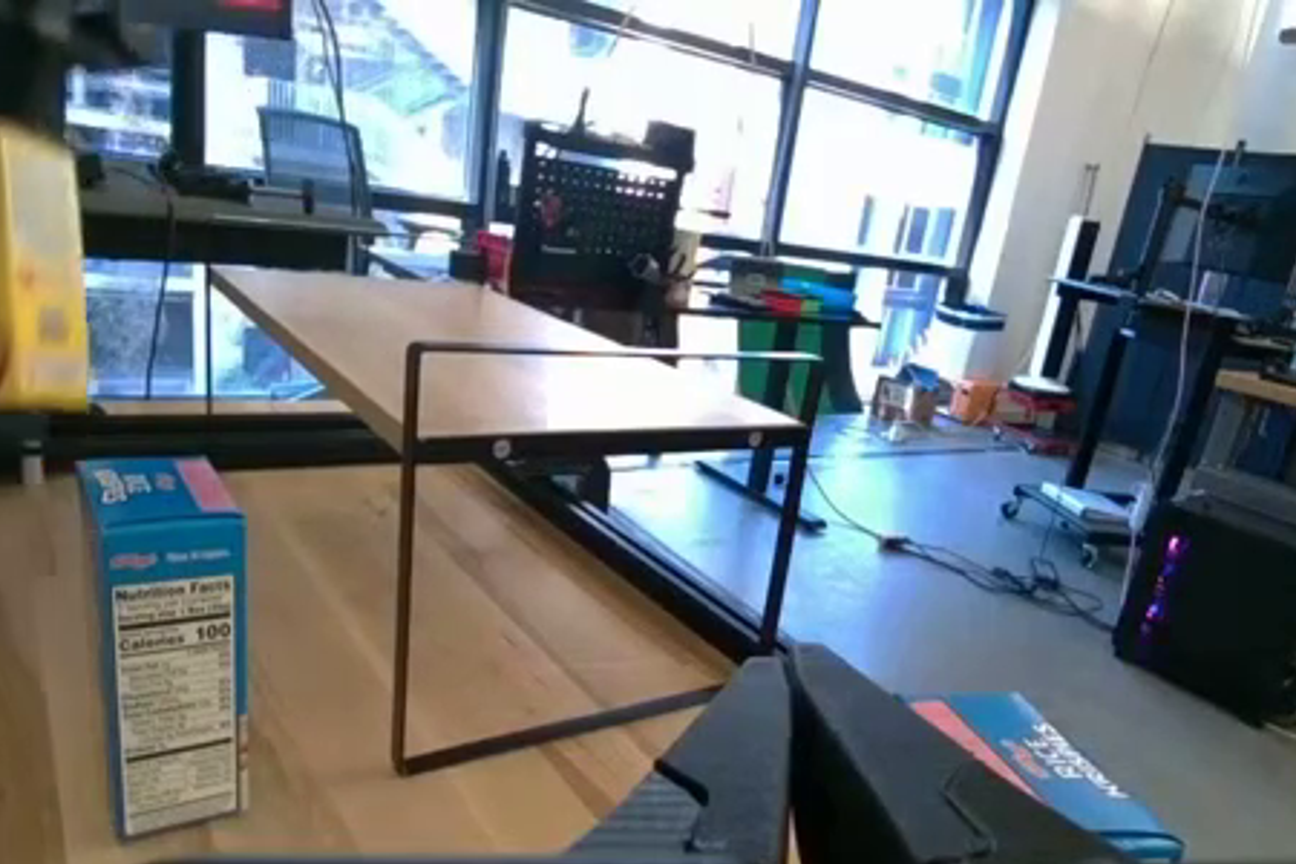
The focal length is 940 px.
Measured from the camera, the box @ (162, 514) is 305 millimeters away.
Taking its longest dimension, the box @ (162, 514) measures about 132 millimeters.
